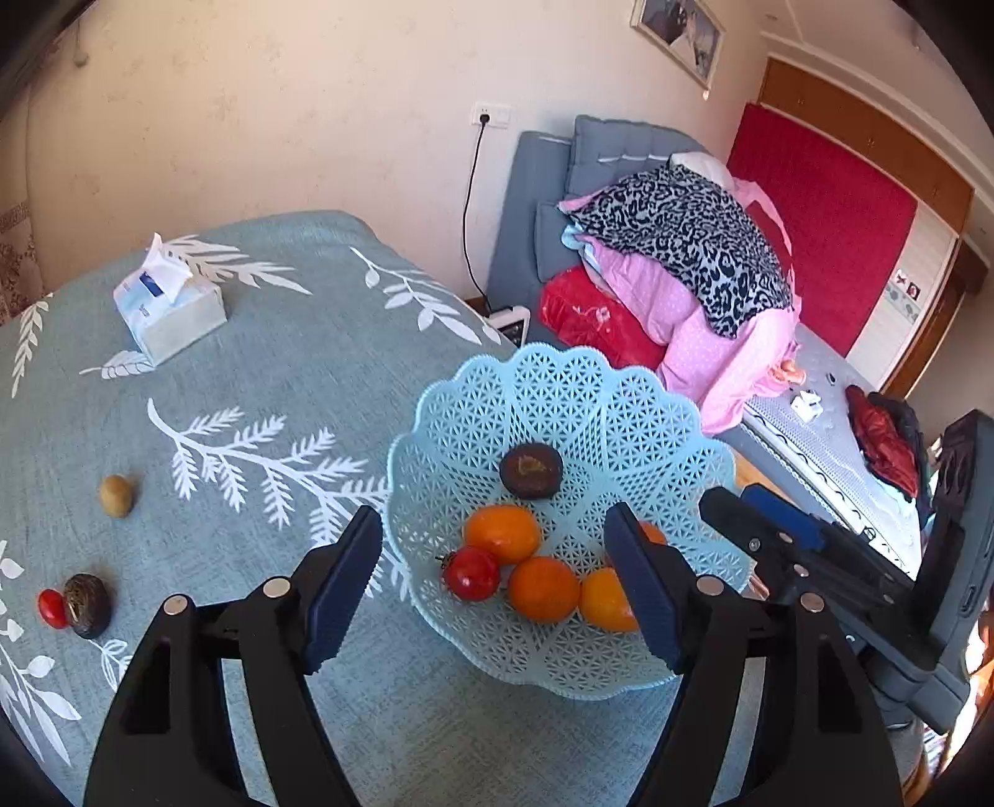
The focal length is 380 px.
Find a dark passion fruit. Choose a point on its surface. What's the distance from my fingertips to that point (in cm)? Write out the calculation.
Where the fingertips would meet: pixel (492, 509), depth: about 13.1 cm
Dark passion fruit: pixel (532, 470), depth: about 23.0 cm
Forward = object depth - fingertip depth = 23.0 - 13.1 = 9.9 cm
Right of the fingertips: about 2.4 cm
Down from the fingertips: about 0.2 cm
Straight-line distance = sqrt(forward^2 + right^2 + down^2) = sqrt(9.9^2 + 2.4^2 + 0.2^2) = 10.2 cm
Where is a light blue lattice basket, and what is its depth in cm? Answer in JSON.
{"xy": [578, 397], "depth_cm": 26.8}
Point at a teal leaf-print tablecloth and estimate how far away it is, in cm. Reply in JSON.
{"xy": [261, 372], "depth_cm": 26.8}
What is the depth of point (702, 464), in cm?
23.0
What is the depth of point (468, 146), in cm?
114.1
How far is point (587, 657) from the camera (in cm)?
16.1
